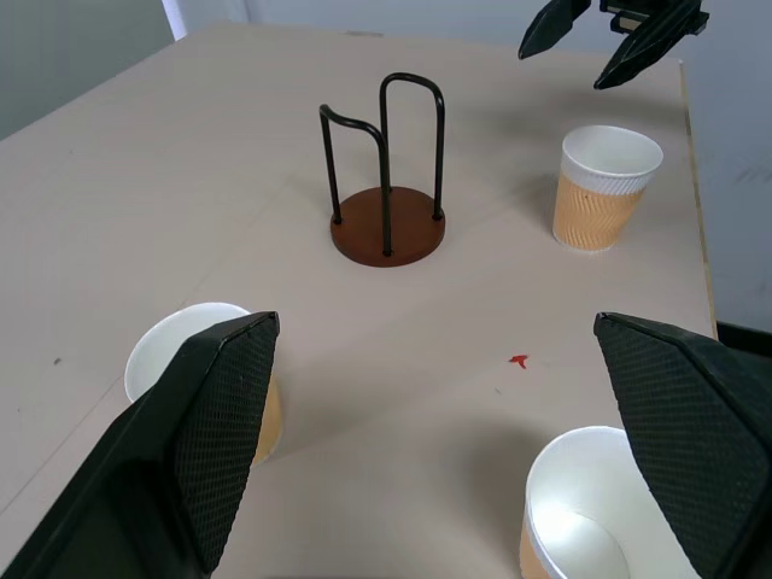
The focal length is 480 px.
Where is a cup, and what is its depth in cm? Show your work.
Location: (609, 163)
Edge pixels: (601, 250), (615, 127)
Size in the image = sqrt((615 - 601)^2 + (250 - 127)^2) = 124 px
Actual size ≈ 9.9 cm
Distance from the camera = focal length * actual size / size in the image = 480 * 9.9 / 124 = 38.3 cm
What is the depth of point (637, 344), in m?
0.088
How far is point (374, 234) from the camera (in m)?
0.416
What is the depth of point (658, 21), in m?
0.278
